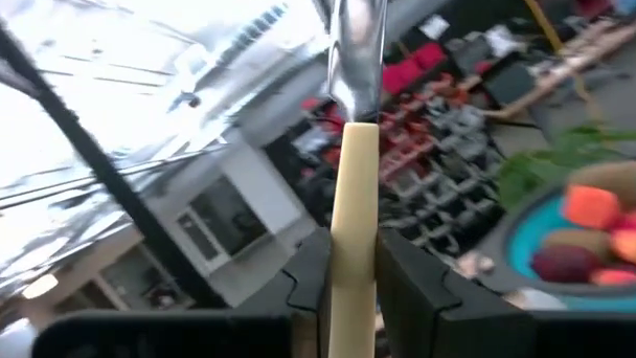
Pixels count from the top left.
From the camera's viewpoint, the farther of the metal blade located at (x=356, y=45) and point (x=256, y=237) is point (x=256, y=237).
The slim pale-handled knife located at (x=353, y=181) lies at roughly 10 centimetres from the camera.
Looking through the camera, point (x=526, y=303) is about 29 centimetres away.
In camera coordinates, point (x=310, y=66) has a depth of 429 centimetres.
